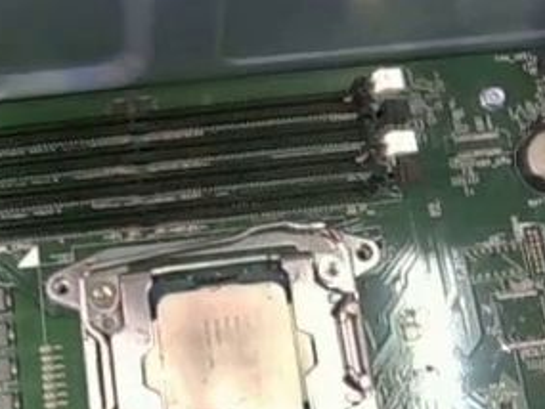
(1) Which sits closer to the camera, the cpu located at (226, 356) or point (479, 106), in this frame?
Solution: The cpu located at (226, 356).
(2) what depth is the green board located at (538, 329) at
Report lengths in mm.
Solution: 249 mm.
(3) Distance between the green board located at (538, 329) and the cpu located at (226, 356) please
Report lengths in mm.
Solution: 99 mm.
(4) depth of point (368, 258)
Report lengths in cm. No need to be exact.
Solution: 25 cm.
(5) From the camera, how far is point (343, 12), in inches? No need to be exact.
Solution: 9 in.
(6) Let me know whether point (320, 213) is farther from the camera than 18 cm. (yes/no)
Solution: Yes.
